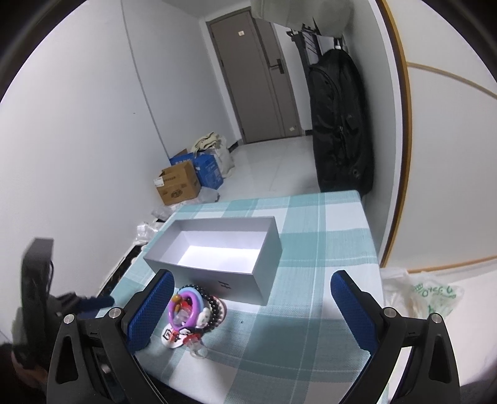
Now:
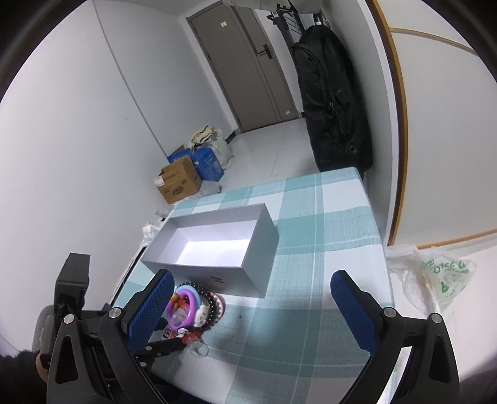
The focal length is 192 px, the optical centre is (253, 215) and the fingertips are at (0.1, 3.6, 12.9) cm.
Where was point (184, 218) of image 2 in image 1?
[189, 221]
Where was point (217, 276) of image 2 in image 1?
[224, 280]
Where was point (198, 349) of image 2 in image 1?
[198, 350]
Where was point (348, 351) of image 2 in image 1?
[346, 357]
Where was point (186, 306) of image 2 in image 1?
[188, 308]
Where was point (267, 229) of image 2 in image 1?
[274, 241]
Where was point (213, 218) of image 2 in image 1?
[220, 225]
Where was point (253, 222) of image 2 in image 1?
[263, 234]
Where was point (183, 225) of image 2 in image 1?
[188, 229]
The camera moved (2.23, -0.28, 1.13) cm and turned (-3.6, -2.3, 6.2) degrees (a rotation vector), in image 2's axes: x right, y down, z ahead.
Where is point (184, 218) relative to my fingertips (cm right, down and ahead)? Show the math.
Same point in image 1: (189, 221)
Lens distortion: too large to triangulate
Depth: about 30.0 cm
Right of the camera: about -11.4 cm
Down from the camera: about 0.4 cm
Offset = (right, down, depth) - fingertips = (-11.4, 0.4, 30.0) - (0.1, 3.6, 12.9) = (-11.5, -3.2, 17.1) cm
Between the fingers? no
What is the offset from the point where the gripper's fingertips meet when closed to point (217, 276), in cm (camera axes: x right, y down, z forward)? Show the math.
Same point in image 1: (224, 280)
Lens distortion: small
Corrected for the turn = (224, 280) rotated by (3.6, 2.3, -6.2) degrees = (239, 269)
Parallax in x = 239 - 217 = 22 px
Pixels from centre = 239 - 253 = -14 px
Depth = (focal length * move right - pixels from centre * move ahead) / parallax = (192 * 2.23 - (-14) * 1.13) / 22 = (428.16 - (-15.82)) / 22 = 443.98 / 22 = 20.2 cm
Right of the camera: about -4.0 cm
Down from the camera: about 6.7 cm
Offset = (right, down, depth) - fingertips = (-4.0, 6.7, 20.2) - (0.1, 3.6, 12.9) = (-4.1, 3.1, 7.3) cm
Between the fingers? no
